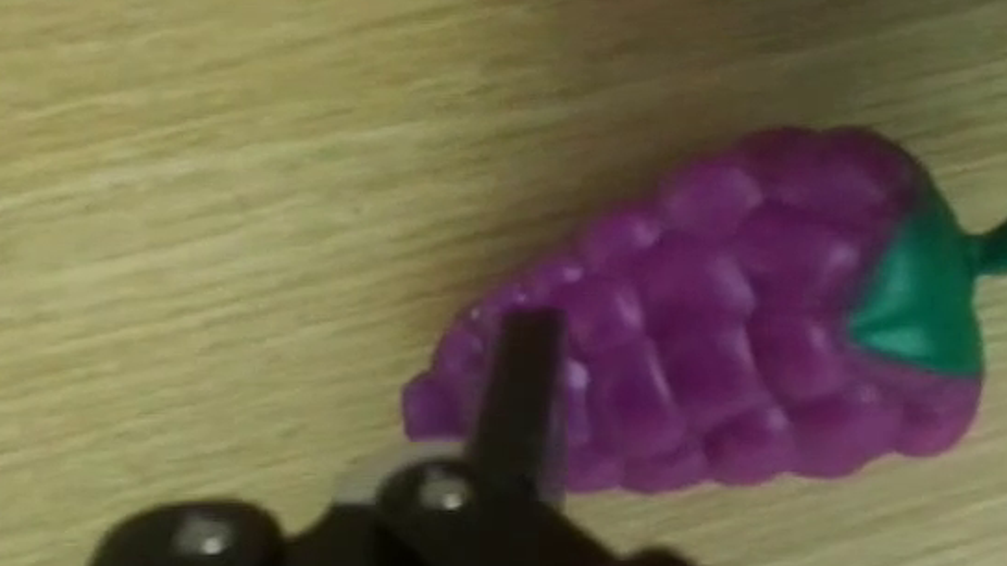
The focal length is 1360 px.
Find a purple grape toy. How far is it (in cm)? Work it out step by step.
Pixel: (726, 322)
Edge pixels: (706, 156), (733, 485)
Span in the image = sqrt((733 - 706)^2 + (485 - 156)^2) = 330 px
Actual span: about 4.2 cm
Distance from the camera = focal length * actual span / span in the image = 1360 * 4.2 / 330 = 17.3 cm
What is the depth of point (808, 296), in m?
0.166
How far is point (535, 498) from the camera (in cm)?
11.9
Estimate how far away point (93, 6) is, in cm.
17.4
